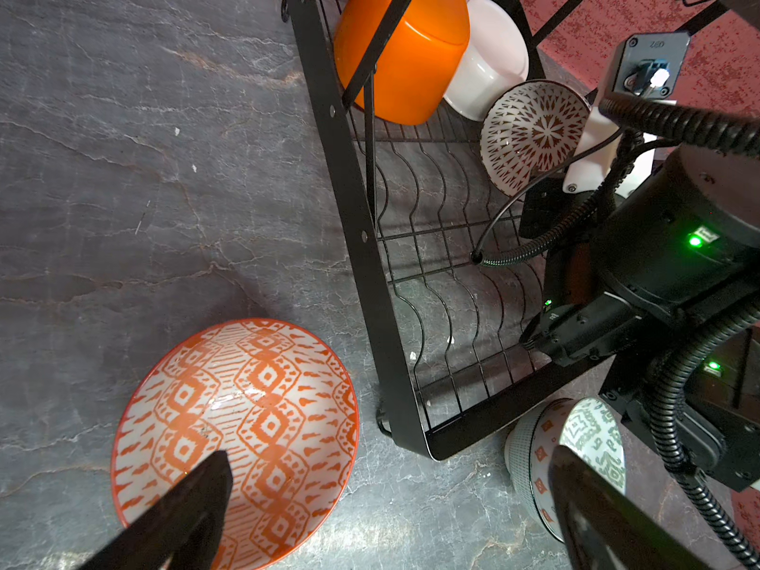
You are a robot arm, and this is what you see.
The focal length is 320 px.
> Pushed sideways the long way to the frame's border, which border does the orange-patterned bowl at (243, 424) hit, right or left?
Right.
> Viewed in portrait after an anticlockwise quarter-turn, does the orange-patterned bowl at (243, 424) lie toward the top or bottom?
Bottom.
